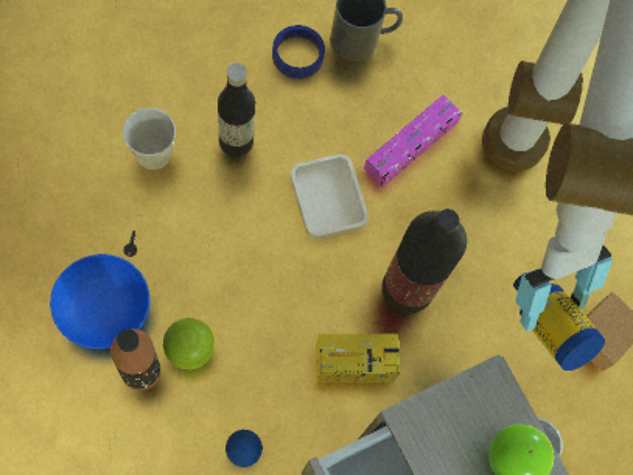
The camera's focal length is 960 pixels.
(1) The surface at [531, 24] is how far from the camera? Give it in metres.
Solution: 1.79 m.
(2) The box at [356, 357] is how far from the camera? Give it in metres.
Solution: 1.47 m.
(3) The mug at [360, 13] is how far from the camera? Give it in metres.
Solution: 1.74 m.
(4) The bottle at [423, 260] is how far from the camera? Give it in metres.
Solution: 1.36 m.
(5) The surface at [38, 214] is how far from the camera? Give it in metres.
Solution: 1.59 m.
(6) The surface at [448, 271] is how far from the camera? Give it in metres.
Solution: 1.39 m.
